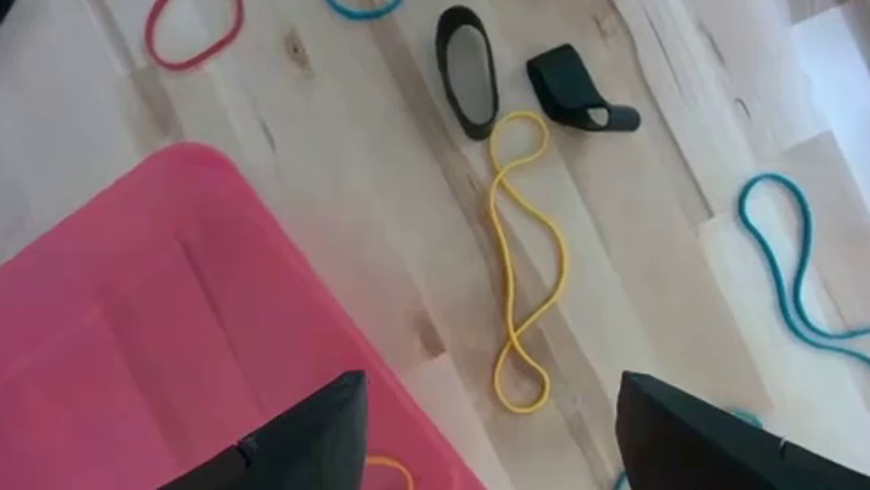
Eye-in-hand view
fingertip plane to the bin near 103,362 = 0.132m
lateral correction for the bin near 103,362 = left
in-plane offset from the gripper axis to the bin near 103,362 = left 0.165m, then down 0.057m
